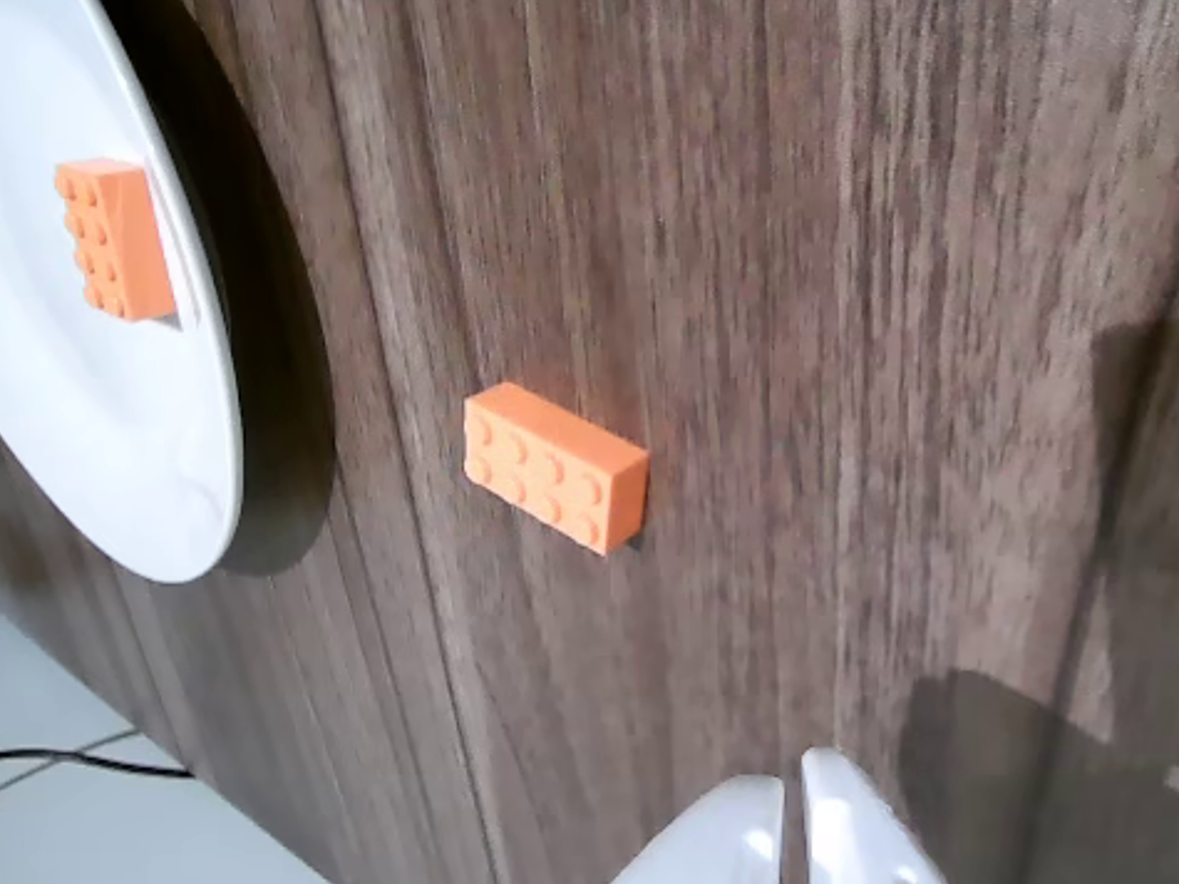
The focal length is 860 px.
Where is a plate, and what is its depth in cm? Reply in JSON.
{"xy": [112, 443], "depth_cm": 27.2}
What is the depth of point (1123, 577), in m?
0.111
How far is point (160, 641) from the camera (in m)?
0.373
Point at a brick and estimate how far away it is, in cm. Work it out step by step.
Position in the image: (112, 237)
Edges: (97, 162), (132, 319)
Span in the image = √((132 − 97)² + (319 − 162)²) = 161 px
Physical span ≈ 3.5 cm
Depth = focal length × physical span / span in the image = 860 × 3.5 / 161 = 18.7 cm
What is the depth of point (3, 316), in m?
0.289
